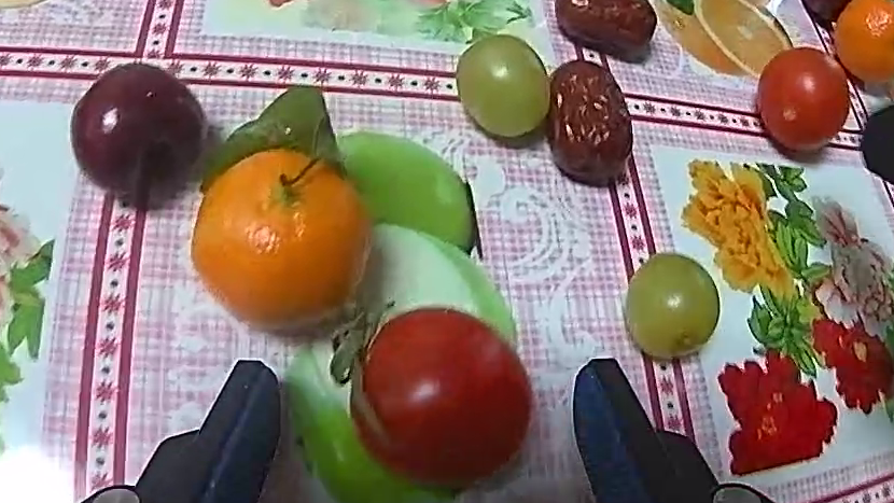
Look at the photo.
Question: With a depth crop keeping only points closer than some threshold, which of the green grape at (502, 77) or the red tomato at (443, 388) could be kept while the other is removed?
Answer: the red tomato

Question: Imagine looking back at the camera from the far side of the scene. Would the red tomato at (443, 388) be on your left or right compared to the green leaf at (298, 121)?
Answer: left

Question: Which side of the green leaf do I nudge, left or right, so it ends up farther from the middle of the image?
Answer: right

